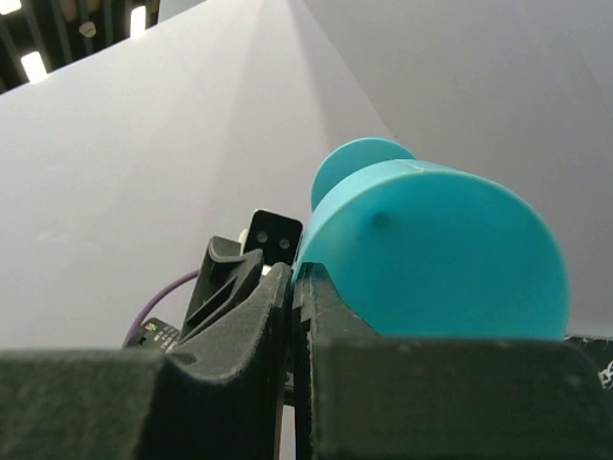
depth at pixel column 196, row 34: 87.1 centimetres
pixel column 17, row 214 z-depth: 74.0 centimetres
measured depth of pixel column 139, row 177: 80.8 centimetres
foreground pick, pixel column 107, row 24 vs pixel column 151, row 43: pixel column 151, row 43
